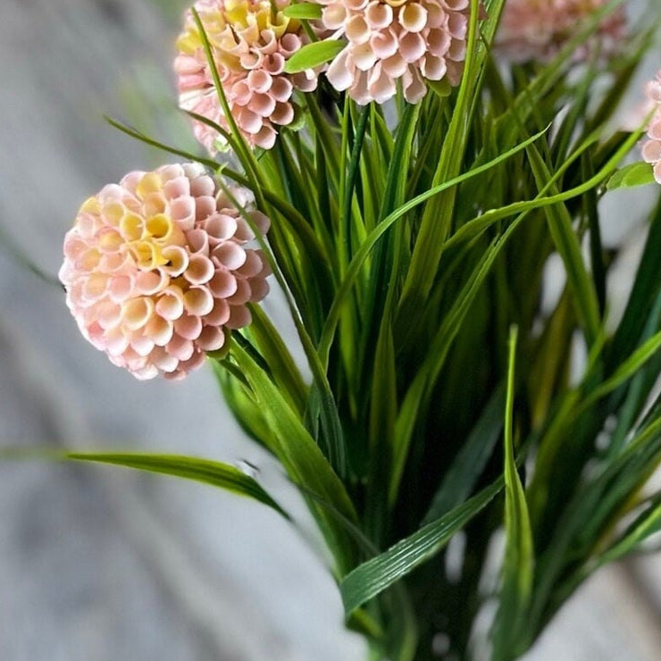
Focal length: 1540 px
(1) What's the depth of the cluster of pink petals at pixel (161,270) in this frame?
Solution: 35.7 cm
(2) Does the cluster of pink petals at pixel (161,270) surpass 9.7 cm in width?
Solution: no
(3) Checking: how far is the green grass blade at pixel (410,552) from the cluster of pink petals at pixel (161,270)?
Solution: 10.8 cm
